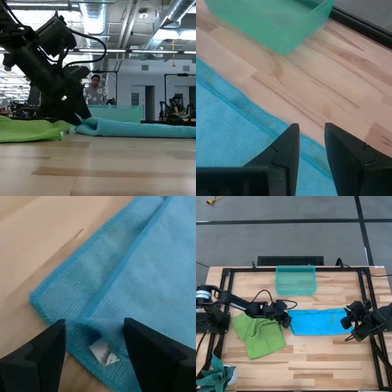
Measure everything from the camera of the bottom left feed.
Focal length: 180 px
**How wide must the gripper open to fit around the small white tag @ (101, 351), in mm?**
11

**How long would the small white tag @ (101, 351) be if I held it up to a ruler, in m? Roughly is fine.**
0.02

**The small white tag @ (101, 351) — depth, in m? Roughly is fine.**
0.12

